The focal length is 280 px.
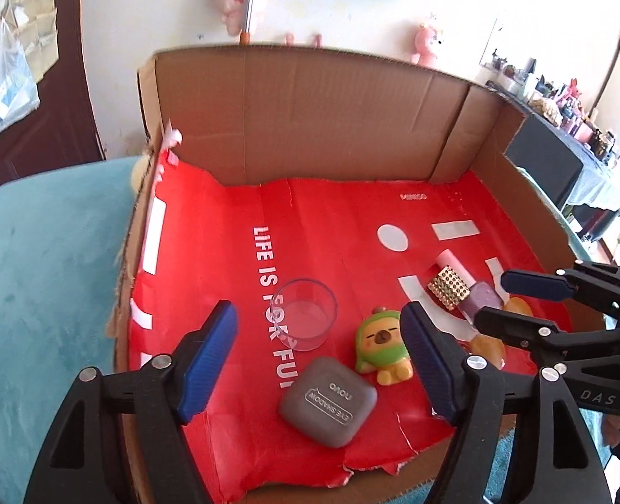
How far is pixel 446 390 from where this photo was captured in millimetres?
65

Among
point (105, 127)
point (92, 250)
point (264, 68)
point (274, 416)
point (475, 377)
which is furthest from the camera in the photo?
point (105, 127)

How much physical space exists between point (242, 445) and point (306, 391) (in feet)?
0.172

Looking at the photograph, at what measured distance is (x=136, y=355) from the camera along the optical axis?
11.3 cm

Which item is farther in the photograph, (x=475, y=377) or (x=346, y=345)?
(x=346, y=345)

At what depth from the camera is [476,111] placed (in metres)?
0.231

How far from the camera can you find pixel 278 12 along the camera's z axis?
70.7 centimetres

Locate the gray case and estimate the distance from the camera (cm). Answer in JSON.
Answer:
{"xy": [327, 402], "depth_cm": 14.1}

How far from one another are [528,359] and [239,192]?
12.60 inches

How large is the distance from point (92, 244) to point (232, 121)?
169 millimetres

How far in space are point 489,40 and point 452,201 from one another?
1.217m

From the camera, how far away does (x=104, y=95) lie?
798 millimetres

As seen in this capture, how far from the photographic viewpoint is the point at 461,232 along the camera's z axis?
0.272 meters

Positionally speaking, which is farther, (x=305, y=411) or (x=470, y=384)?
(x=305, y=411)

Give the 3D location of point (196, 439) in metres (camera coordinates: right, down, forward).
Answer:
(-0.062, 0.103, 0.117)

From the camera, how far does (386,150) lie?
0.860 ft

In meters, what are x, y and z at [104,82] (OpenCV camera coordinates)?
(-0.872, -0.686, 0.752)

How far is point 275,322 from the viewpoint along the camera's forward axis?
186 millimetres
